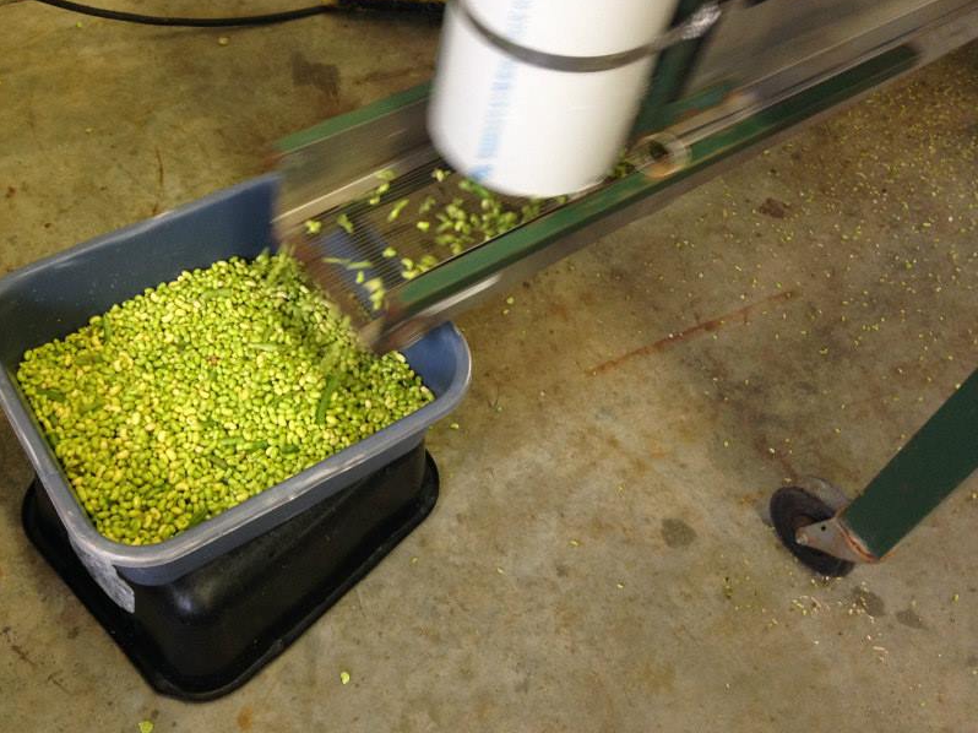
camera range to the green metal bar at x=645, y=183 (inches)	60.7
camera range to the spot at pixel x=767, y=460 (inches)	82.8
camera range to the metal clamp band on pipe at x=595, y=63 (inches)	54.2
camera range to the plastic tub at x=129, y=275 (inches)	74.2
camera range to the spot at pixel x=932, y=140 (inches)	102.8
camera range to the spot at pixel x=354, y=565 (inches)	75.1
